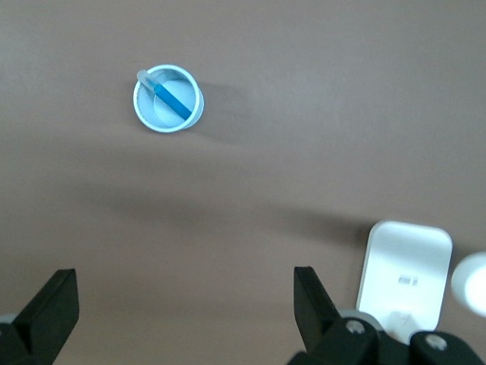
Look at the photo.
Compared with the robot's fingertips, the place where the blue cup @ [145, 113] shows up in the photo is higher.
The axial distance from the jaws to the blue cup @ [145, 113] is 14.5 inches.
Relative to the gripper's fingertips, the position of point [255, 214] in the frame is higher.
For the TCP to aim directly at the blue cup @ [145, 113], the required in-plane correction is 3.0 inches to the left and 2.1 inches up.
